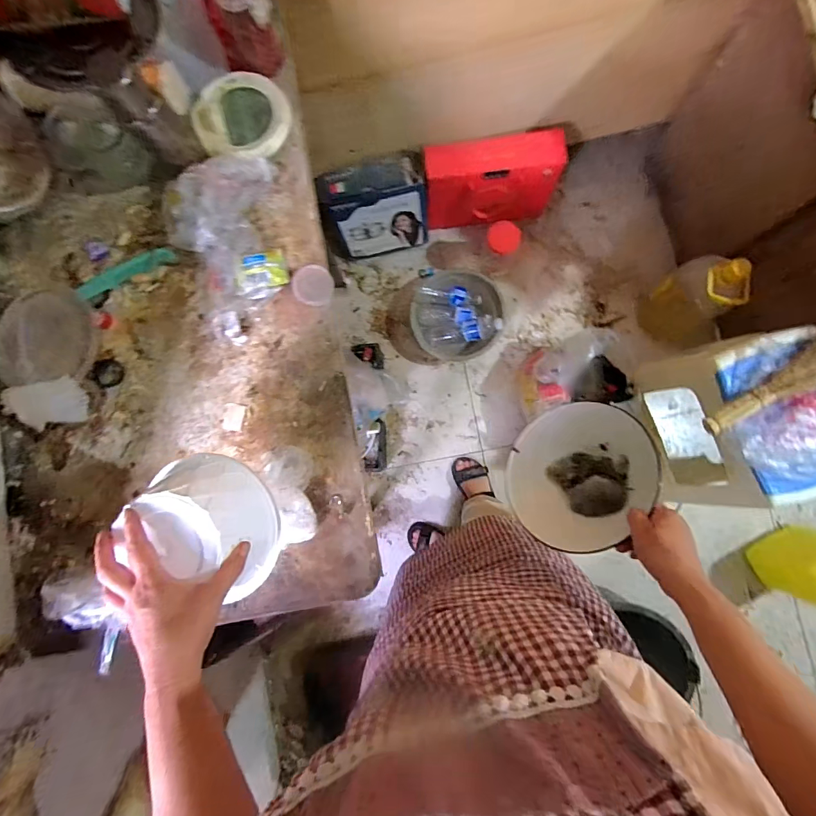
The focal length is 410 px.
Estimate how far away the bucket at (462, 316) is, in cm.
128.3
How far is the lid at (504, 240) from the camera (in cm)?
113.7
